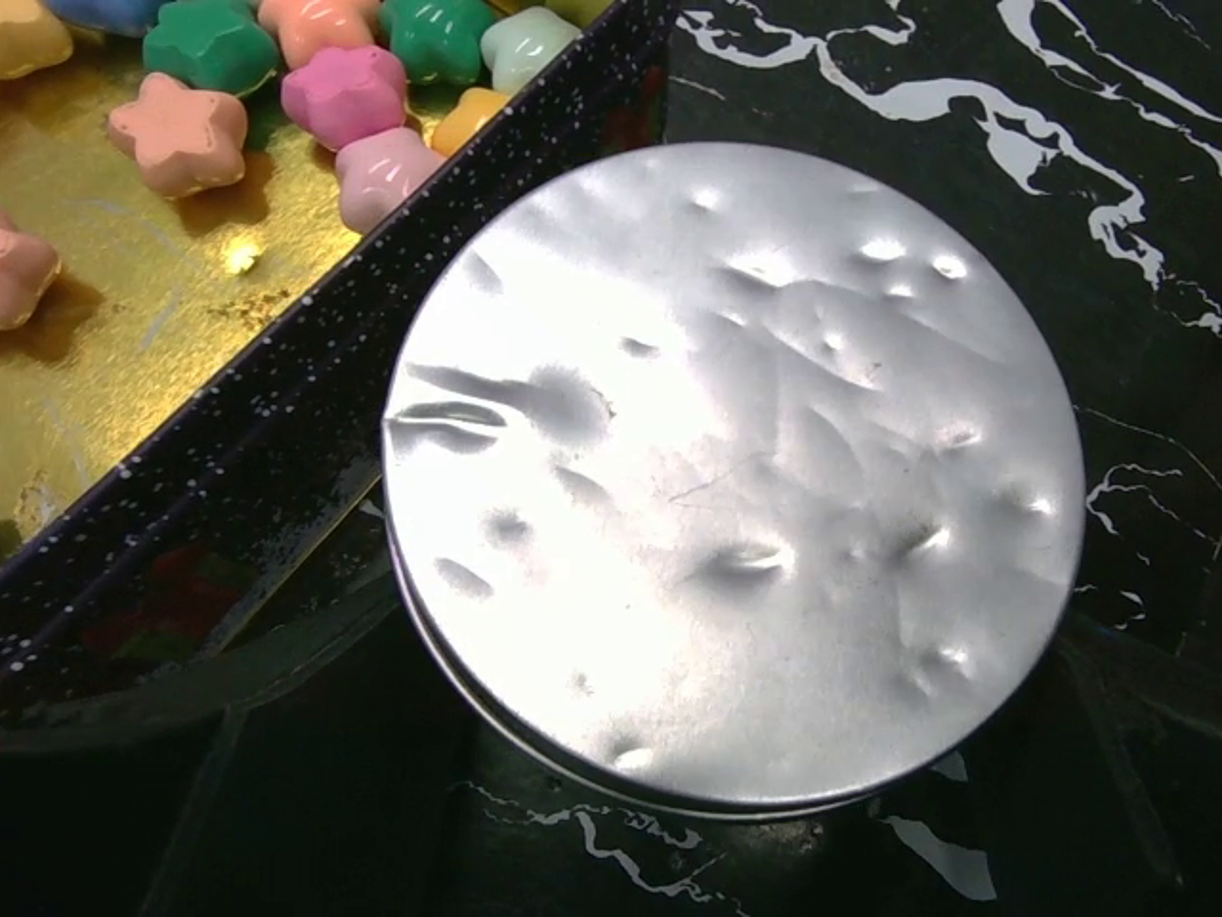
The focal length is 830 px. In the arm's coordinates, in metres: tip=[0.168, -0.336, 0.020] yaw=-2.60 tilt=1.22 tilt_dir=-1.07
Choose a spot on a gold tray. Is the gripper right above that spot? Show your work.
Gold tray: pixel (54, 392)
Going straight down, the gripper lands at: (709, 564)
Error right in the image ~ -0.121 m
Error up in the image ~ 0.030 m
Image right, in the arm's axes = (cos(yaw), sin(yaw)) = (cos(-2.60), sin(-2.60)) = (-0.857, -0.516)
Image up, in the arm's axes = (-sin(yaw), cos(yaw)) = (0.516, -0.857)
Move = error right * image right + error up * image up = -0.121 * (-0.857, -0.516) + 0.030 * (0.516, -0.857) = (0.119, 0.037) m
New position = tip + move = (0.168, -0.336) + (0.119, 0.037) = (0.287, -0.299) m
Length of the move = sqrt(0.119**2 + 0.037**2) = 0.125 m
Lined up (within 0.02 m)? 0.125 >= 0.02, so no
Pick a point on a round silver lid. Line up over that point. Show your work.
Round silver lid: pixel (734, 444)
Going straight down, the gripper lands at: (709, 564)
Error right in the image ~ -0.004 m
Error up in the image ~ 0.000 m
Image right, in the arm's axes = (cos(yaw), sin(yaw)) = (cos(-2.60), sin(-2.60)) = (-0.857, -0.516)
Image up, in the arm's axes = (-sin(yaw), cos(yaw)) = (0.516, -0.857)
Move = error right * image right + error up * image up = -0.004 * (-0.857, -0.516) + 0.000 * (0.516, -0.857) = (0.003, 0.002) m
New position = tip + move = (0.168, -0.336) + (0.003, 0.002) = (0.171, -0.334) m
Length of the move = sqrt(0.003**2 + 0.002**2) = 0.004 m
Lined up before moving (within 0.02 m)? 0.004 < 0.02, so yes
